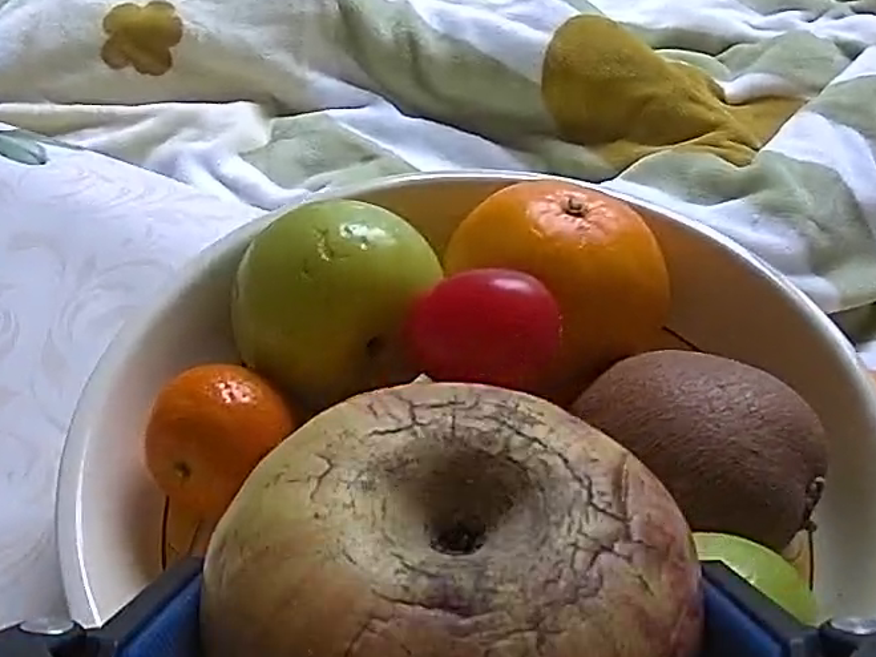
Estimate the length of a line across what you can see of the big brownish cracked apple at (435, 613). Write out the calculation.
True size ≈ 6.0 cm
Endpoints: (201, 613), (701, 613)
Apparent size = 701 − 201 = 500 px
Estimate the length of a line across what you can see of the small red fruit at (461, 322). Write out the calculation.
True size ≈ 3.4 cm
Endpoints: (408, 315), (561, 337)
Apparent size = √((561 − 408)² + (337 − 315)²) = 155 px
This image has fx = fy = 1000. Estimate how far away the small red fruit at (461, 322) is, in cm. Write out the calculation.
Distance from the camera = focal length × true size / apparent size = 1000 × 3.4 / 155 = 21.9 cm
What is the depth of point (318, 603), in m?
0.106
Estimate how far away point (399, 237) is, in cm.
23.5
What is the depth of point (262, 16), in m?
0.668
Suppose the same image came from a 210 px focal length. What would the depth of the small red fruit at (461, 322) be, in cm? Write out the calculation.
Distance from the camera = focal length × true size / apparent size = 210 × 3.4 / 155 = 4.6 cm
